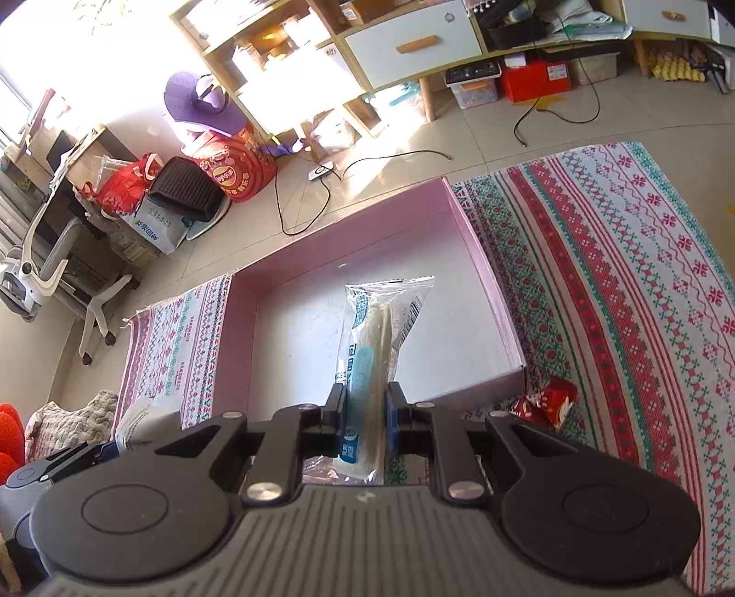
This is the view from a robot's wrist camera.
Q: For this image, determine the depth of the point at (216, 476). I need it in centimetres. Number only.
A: 6.3
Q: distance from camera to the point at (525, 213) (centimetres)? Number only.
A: 28.5
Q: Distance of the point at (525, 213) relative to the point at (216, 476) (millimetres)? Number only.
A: 314
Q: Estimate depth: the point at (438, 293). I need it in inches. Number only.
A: 11.2
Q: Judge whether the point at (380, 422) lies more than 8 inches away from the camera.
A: no
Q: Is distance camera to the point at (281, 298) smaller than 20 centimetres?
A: no
